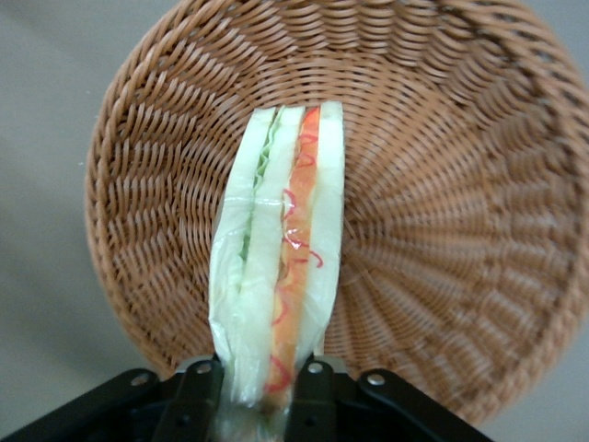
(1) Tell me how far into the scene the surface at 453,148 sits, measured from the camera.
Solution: About 216 mm from the camera.
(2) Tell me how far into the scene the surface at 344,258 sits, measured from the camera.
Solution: About 241 mm from the camera.
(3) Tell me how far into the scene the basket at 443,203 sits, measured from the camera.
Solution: About 222 mm from the camera.
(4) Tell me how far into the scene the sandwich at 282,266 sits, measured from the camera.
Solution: About 148 mm from the camera.
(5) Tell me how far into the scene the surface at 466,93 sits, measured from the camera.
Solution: About 200 mm from the camera.
